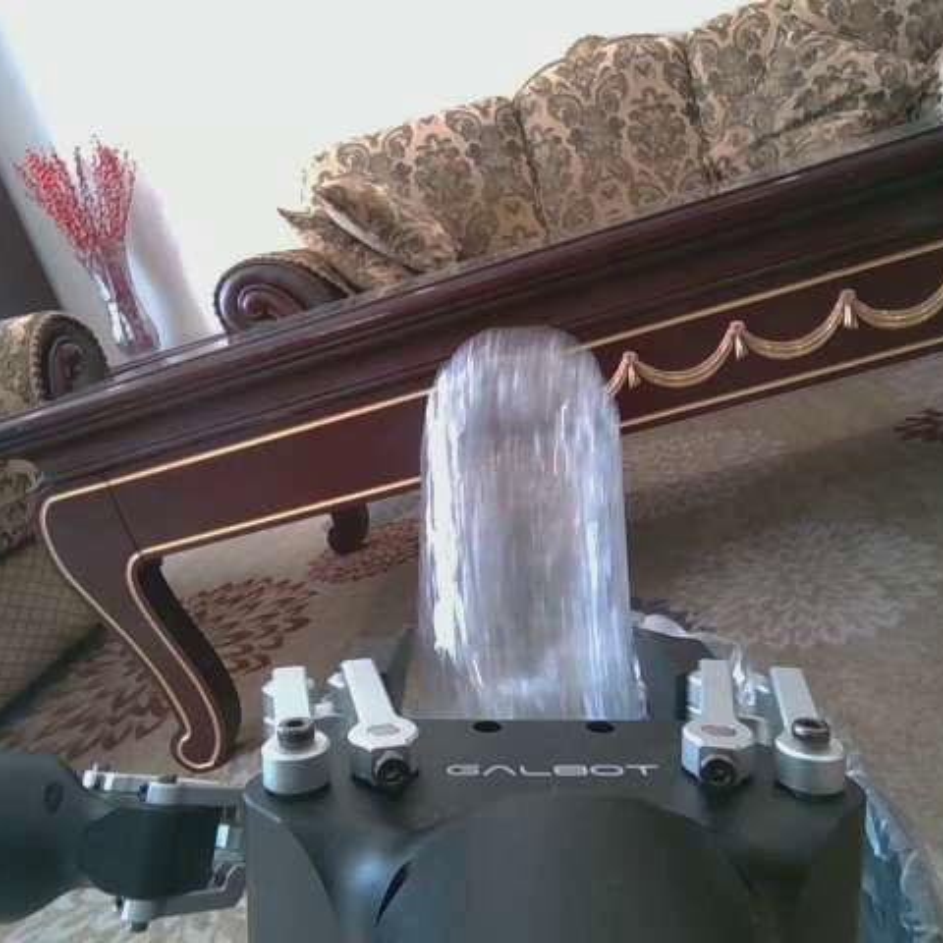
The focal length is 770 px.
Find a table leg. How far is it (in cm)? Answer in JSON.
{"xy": [89, 541], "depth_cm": 91.9}
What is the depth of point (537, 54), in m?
2.559
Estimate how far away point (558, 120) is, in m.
2.355
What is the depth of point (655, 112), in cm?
230.6
